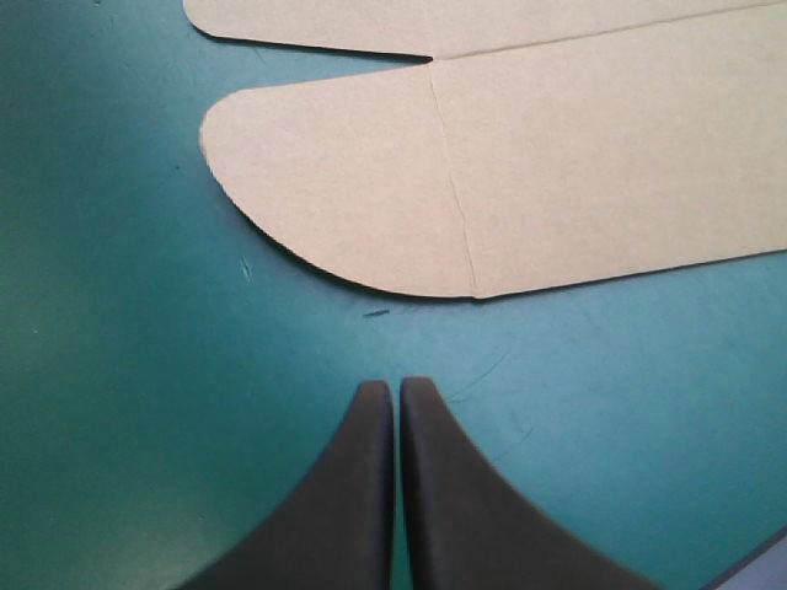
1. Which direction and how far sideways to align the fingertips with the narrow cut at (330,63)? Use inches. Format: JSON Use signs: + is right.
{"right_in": -1}
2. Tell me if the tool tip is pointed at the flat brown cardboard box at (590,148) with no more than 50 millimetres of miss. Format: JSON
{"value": false}
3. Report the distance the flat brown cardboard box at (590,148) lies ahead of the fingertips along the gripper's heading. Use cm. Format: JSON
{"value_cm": 13}
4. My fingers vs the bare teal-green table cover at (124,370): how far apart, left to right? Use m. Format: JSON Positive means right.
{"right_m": -0.10}
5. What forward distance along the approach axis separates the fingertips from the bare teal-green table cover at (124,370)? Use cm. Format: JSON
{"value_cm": 9}
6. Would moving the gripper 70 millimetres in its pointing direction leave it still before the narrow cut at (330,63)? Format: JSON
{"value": true}
